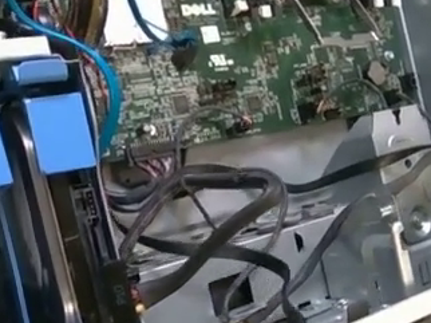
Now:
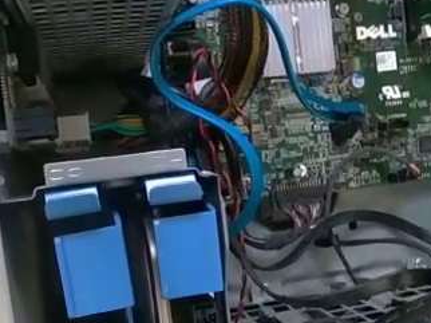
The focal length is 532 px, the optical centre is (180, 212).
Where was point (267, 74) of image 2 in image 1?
[108, 41]
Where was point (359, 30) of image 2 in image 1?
[184, 7]
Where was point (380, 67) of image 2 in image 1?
[206, 39]
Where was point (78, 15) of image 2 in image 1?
out of view
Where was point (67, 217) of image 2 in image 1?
out of view
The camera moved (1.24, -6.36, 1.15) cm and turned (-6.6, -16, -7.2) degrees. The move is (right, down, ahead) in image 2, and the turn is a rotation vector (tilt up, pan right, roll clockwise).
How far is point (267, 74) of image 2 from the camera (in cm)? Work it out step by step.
Match in image 1: (108, 41)
Lens distortion: small
Corrected for the turn = (108, 41) rotated by (6.6, 16, 7.2) degrees = (285, -30)
Disparity in y = -30 - 74 = -104 px
Pixels from centre = -30 - 212 = -242 px
Depth = (focal length * move down - pixels from centre * move ahead) / disparity = (532 * (-6.36) - (-242) * 1.15) / (-104) = (-3383.52 - (-278.3)) / (-104) = -3105.22 / (-104) = 29.9 cm
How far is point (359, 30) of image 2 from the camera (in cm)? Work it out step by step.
Match in image 1: (184, 7)
Lens distortion: small
Corrected for the turn = (184, 7) rotated by (6.6, 16, 7.2) degrees = (375, -68)
Disparity in y = -68 - 30 = -98 px
Pixels from centre = -68 - 212 = -280 px
Depth = (focal length * move down - pixels from centre * move ahead) / disparity = (532 * (-6.36) - (-280) * 1.15) / (-98) = (-3383.52 - (-322)) / (-98) = -3061.52 / (-98) = 31.2 cm
